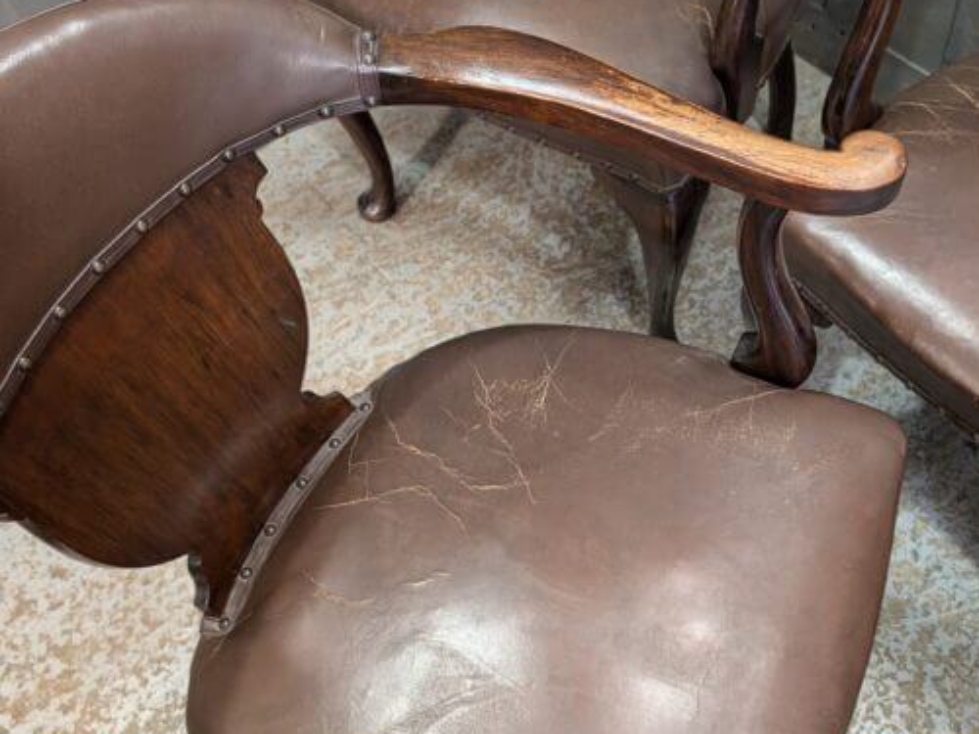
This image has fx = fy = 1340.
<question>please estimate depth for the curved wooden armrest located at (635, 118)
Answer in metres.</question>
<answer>About 0.898 metres.</answer>
